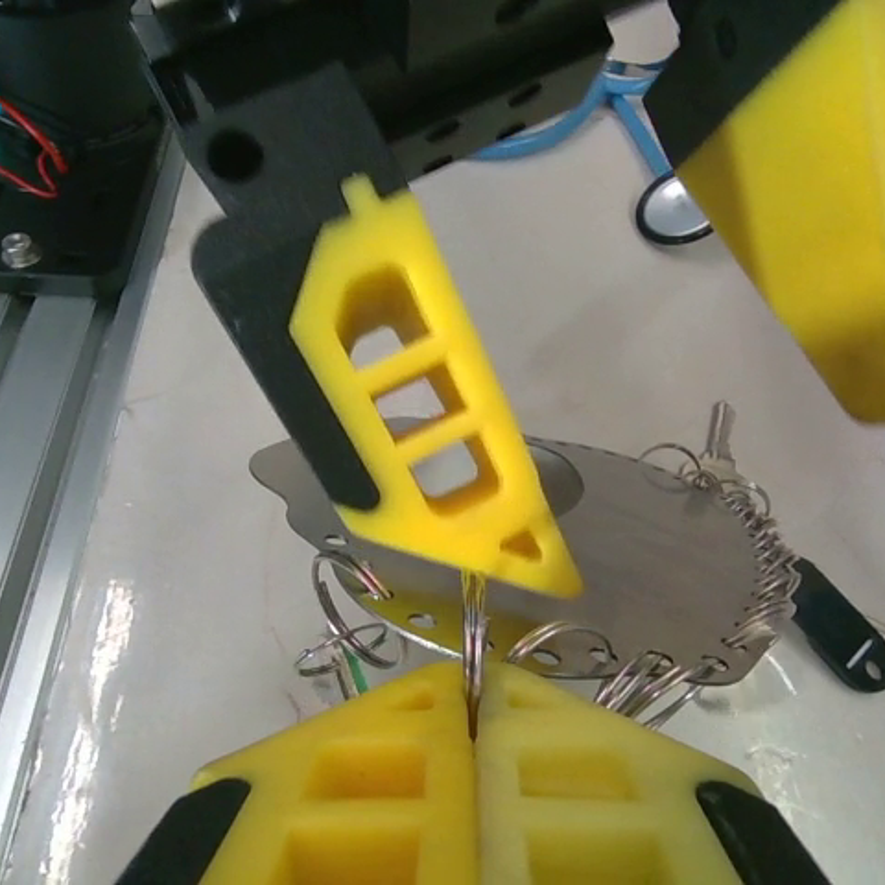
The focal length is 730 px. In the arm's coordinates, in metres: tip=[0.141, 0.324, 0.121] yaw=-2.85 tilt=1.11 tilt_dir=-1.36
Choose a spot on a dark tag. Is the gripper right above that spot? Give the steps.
Dark tag: at (841, 627)
Going straight down, the gripper lands at: (403, 832)
Error right in the image ≈ 0.130 m
Error up in the image ≈ 0.057 m
Image right, in the arm's axes = (cos(yaw), sin(yaw)) = (cos(-2.85), sin(-2.85)) = (-0.958, -0.287)
Image up, in the arm's axes = (-sin(yaw), cos(yaw)) = (0.287, -0.958)
Move = error right × image right + error up × image up = 0.130 × (-0.958, -0.287) + 0.057 × (0.287, -0.958) = (-0.108, -0.092) m
Goal = tip + move = (0.141, 0.324) + (-0.108, -0.092) = (0.033, 0.232) m
Length of the move = √((-0.108)² + (-0.092)²) = 0.142 m
Lined up (within 0.02 m)? 0.142 ≥ 0.02, so no
